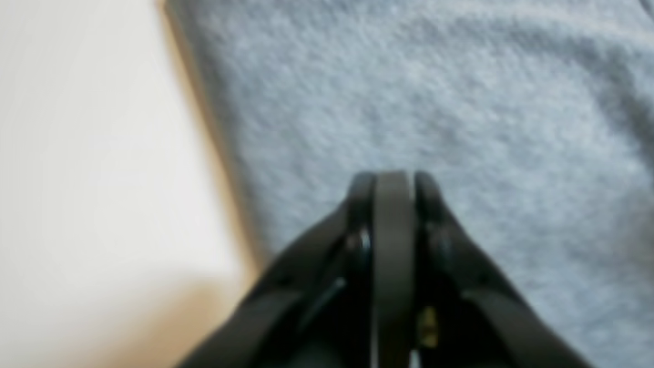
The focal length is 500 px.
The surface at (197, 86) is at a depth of 19.4 centimeters.
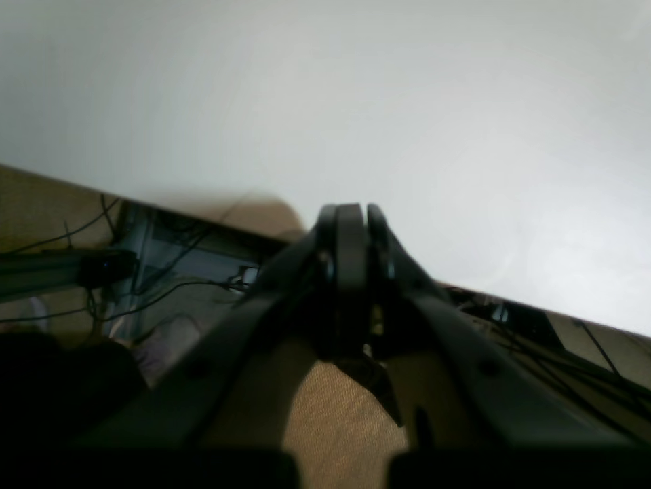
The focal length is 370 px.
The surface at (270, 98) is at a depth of 14.3 centimeters.
